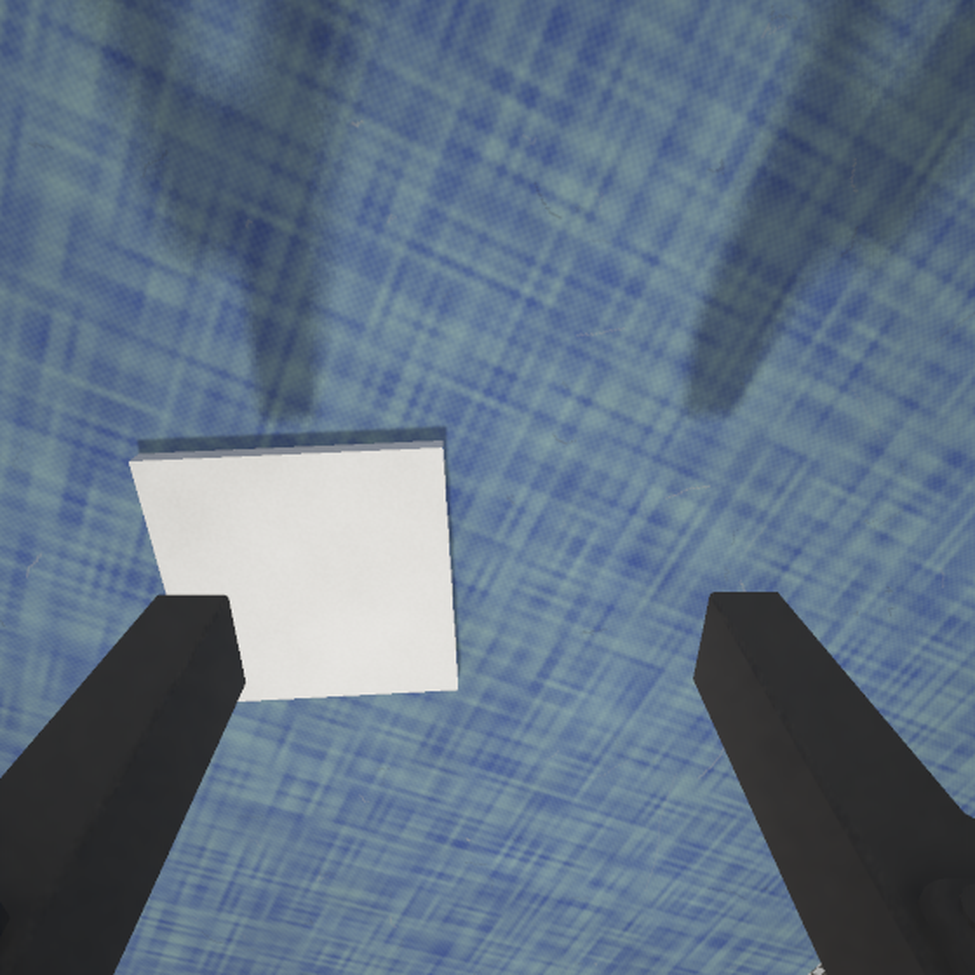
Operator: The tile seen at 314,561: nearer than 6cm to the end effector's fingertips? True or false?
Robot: True
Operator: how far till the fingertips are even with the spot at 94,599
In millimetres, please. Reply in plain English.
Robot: Along the tool axis, the spot at 94,599 sits beyond the tool tip by 39mm.
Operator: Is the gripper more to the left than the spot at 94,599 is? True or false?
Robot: False
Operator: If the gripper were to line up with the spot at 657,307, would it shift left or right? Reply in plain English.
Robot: The lateral correction needed for the spot at 657,307 is to the right.
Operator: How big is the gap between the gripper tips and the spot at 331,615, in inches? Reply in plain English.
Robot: The distance from the fingertips to the spot at 331,615 is 2.0in.
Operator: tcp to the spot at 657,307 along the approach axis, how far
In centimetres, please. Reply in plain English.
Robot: Along the gripper's pointing direction, the spot at 657,307 lies ahead of the fingertips by 4.3cm.
